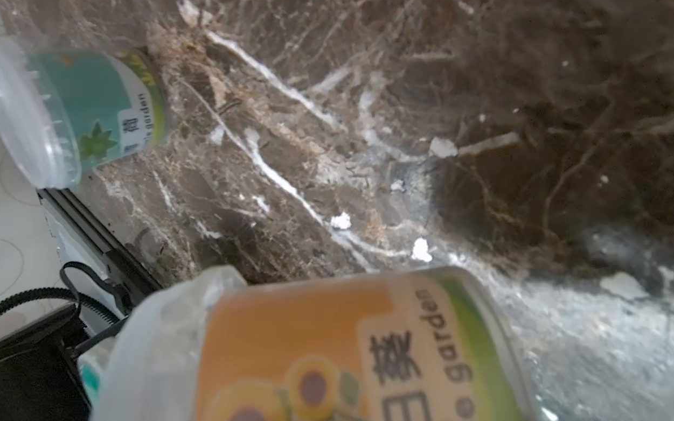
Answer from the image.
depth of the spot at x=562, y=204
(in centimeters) approximately 10 centimeters
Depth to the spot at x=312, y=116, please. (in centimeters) approximately 15 centimeters
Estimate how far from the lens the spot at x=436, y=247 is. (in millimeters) approximately 133 millimeters
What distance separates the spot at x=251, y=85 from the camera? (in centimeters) approximately 17 centimeters
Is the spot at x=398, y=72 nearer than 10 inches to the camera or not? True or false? true
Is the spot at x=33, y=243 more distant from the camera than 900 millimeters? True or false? false
